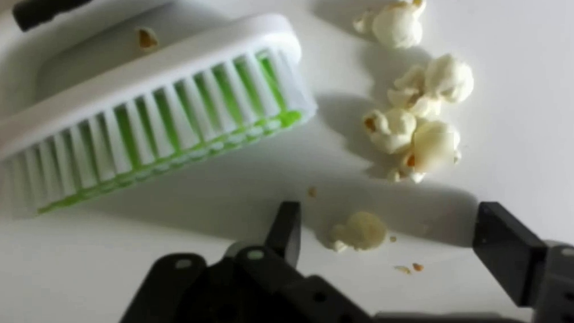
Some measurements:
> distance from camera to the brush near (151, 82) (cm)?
About 11.9 cm.
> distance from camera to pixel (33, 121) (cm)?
About 12.5 cm.
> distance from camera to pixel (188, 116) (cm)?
About 12.0 cm.
